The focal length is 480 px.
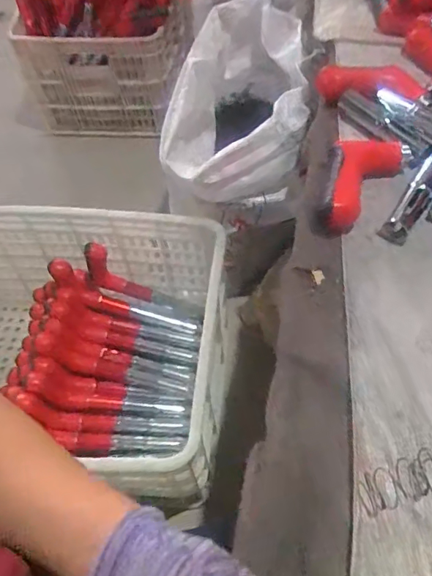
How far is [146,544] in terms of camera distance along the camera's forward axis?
0.926ft

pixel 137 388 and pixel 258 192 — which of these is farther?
pixel 137 388

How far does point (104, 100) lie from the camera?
4.451 feet

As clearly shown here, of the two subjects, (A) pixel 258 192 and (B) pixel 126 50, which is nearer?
(A) pixel 258 192

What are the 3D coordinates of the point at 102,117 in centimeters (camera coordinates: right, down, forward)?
(-33.6, -50.4, 139.8)

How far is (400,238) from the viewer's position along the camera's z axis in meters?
0.47

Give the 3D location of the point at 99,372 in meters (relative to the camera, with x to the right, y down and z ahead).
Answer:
(-0.223, 0.161, 0.931)

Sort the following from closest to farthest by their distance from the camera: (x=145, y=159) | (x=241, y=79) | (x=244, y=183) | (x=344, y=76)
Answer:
1. (x=344, y=76)
2. (x=244, y=183)
3. (x=241, y=79)
4. (x=145, y=159)

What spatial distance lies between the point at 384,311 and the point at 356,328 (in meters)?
0.04

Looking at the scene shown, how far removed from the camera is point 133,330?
39.06 inches

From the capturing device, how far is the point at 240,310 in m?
1.14

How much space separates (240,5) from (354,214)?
0.68 meters

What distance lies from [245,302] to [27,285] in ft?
1.60

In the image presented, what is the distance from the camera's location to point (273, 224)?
2.991ft

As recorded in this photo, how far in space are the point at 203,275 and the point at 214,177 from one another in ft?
0.77

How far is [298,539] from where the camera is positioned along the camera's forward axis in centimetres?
35.2

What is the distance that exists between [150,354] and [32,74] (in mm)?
862

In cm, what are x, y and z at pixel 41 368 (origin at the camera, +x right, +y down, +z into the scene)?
(-30.5, 14.0, 85.4)

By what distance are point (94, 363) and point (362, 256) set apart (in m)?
0.61

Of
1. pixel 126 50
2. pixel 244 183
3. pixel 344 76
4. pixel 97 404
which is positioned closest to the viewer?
pixel 344 76

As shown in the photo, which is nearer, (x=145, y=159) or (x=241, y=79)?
(x=241, y=79)

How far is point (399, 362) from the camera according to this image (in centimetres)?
40.3

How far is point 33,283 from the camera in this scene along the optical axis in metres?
1.06
